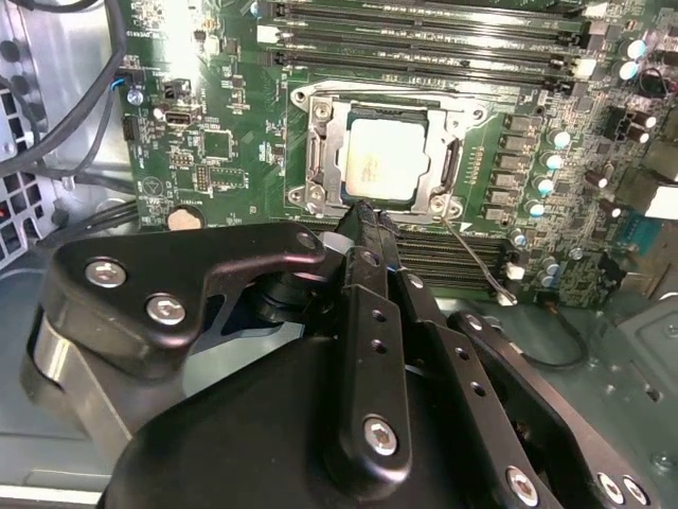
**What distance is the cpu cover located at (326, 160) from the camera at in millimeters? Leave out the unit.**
228

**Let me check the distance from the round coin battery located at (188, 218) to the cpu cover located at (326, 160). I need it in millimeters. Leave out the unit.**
91

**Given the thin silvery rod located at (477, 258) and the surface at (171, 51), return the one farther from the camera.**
thin silvery rod located at (477, 258)

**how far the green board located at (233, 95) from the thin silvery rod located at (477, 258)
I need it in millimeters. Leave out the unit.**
169

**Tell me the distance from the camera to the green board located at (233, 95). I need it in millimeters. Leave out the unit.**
220

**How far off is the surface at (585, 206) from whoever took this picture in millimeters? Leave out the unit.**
245

